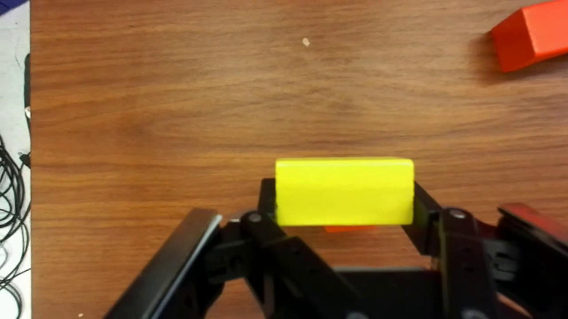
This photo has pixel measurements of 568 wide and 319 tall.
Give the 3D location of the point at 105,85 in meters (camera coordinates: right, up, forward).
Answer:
(-0.121, 0.051, 0.221)

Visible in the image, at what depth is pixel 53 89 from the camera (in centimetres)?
22.2

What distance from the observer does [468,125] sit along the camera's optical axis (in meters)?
0.210

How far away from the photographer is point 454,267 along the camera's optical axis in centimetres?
8.9

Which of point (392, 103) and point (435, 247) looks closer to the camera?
point (435, 247)

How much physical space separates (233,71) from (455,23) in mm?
150

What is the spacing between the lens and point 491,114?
0.210 m

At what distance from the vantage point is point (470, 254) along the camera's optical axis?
9.5 cm

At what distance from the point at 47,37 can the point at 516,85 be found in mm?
314

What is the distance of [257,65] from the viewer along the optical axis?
218mm

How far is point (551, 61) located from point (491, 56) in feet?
0.125

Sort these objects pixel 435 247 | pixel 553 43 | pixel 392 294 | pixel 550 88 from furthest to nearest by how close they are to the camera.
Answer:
pixel 550 88 → pixel 553 43 → pixel 435 247 → pixel 392 294

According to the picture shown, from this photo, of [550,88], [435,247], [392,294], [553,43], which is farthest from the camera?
[550,88]

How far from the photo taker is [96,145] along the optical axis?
0.220 metres

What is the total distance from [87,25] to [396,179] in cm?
22.5

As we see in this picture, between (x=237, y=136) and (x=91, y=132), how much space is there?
0.099 meters

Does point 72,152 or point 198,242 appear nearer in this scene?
point 198,242

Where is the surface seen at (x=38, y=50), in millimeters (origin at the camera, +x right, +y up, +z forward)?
(-168, 75, 224)

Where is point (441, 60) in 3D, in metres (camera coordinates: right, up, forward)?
(0.103, 0.065, 0.213)

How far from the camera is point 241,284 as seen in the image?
214 mm

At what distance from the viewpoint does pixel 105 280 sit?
0.713ft

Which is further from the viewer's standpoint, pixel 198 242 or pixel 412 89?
pixel 412 89
